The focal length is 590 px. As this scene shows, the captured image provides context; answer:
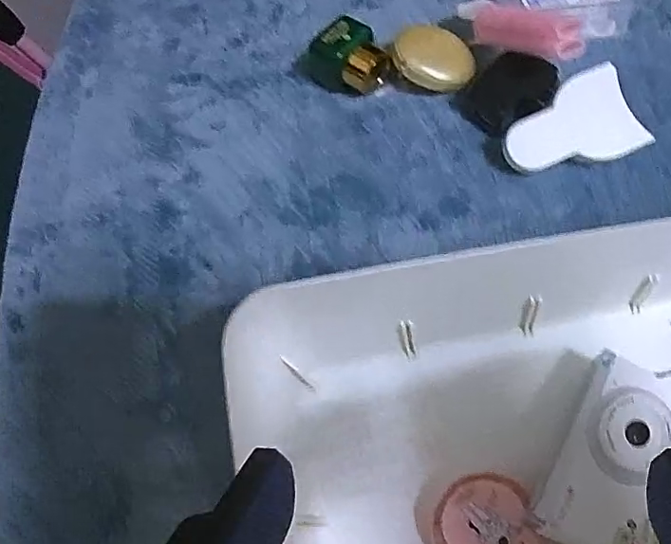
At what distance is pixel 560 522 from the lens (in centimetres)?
21.2

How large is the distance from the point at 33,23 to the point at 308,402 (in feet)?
3.64

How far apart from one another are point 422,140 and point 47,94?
0.30 metres

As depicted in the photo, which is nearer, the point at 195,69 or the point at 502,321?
the point at 502,321

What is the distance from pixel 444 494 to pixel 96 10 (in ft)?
1.53

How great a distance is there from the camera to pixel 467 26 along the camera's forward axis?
14.42 inches

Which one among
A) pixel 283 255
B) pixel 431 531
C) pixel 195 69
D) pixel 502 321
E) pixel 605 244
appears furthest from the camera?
pixel 195 69

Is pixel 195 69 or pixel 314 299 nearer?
pixel 314 299

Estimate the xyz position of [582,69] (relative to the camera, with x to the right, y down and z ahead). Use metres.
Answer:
(0.153, -0.134, 0.337)

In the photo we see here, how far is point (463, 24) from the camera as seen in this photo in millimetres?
368

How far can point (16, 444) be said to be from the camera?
0.30 meters

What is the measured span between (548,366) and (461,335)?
4.5 centimetres

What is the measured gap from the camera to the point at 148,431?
286mm

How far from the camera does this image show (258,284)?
308 millimetres

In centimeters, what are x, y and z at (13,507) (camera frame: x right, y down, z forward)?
(-19.4, 12.8, 28.1)

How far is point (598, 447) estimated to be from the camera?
0.22m

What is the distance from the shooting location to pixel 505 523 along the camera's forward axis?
0.22m

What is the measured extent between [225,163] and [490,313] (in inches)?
7.32

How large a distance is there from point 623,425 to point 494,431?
0.06 m

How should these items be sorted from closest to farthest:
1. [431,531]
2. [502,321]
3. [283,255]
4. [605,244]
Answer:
[605,244] < [431,531] < [502,321] < [283,255]

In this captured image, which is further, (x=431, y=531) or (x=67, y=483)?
(x=67, y=483)

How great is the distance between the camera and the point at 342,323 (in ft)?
0.79

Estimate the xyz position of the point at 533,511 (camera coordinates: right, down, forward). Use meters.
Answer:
(0.081, 0.102, 0.222)
